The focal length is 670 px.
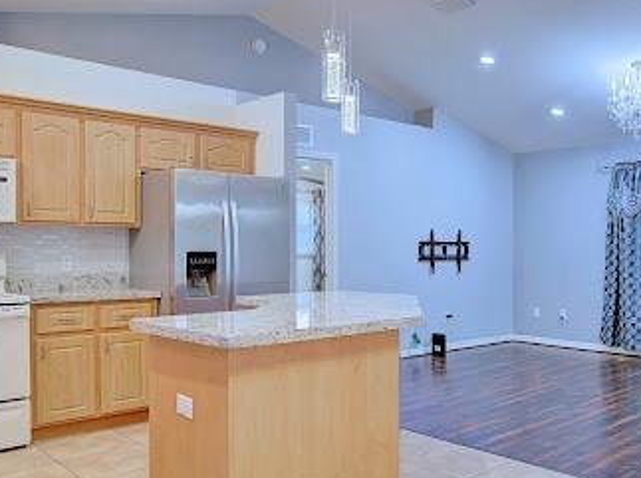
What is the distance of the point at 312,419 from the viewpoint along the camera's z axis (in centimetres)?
252

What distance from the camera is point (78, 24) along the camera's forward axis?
5.17m

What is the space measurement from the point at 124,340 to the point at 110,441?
2.13ft

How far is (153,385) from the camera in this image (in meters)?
2.73

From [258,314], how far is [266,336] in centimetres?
49

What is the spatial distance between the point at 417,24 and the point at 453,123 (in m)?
2.05

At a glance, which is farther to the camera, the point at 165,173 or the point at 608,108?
the point at 608,108

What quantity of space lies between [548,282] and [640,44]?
11.2 feet

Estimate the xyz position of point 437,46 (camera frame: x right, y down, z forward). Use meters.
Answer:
(1.08, -1.75, 6.04)

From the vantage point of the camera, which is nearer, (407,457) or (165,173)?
(407,457)

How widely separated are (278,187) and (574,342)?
4.38m

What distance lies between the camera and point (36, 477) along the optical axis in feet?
12.2

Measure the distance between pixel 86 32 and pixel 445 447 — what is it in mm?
3911

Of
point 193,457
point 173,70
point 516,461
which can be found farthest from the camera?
point 173,70

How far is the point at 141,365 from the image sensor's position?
15.3 ft

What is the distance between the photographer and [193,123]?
518 cm

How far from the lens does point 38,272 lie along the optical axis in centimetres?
482

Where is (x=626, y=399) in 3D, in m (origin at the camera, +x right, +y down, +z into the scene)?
(2.42, 1.28, 5.03)

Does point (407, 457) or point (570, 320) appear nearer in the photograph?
point (407, 457)

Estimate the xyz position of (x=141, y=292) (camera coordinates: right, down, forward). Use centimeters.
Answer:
(-119, 37, 470)

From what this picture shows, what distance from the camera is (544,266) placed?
7.88 meters

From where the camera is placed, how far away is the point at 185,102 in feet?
18.3

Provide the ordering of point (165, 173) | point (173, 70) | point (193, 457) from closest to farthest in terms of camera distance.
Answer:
point (193, 457)
point (165, 173)
point (173, 70)
